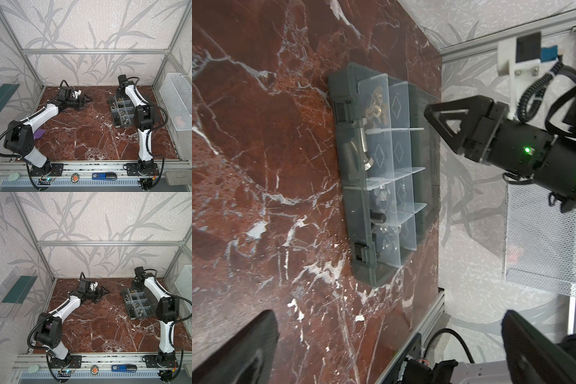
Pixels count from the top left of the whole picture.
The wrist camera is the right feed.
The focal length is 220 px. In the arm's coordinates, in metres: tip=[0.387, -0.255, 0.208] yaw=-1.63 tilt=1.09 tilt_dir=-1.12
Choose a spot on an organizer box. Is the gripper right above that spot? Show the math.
Organizer box: pixel (367, 271)
Going straight down, the gripper lands at: (202, 257)
Offset right in the picture ≈ 0.189 m
Offset up in the picture ≈ -0.061 m
Picture right, in the arm's axes = (cos(yaw), sin(yaw)) = (cos(-1.63), sin(-1.63)) = (-0.059, -0.998)
Picture up, in the arm's axes = (-sin(yaw), cos(yaw)) = (0.998, -0.059)
Move = offset right · picture right + offset up · picture up = 0.189 · (-0.059, -0.998) + (-0.061) · (0.998, -0.059) = (-0.072, -0.185) m
Target = tip + move = (0.387, -0.255) + (-0.072, -0.185) = (0.315, -0.440) m
Distance to move = √((-0.072)² + (-0.185)²) = 0.199 m
Lined up (within 0.02 m)? 0.199 ≥ 0.02, so no
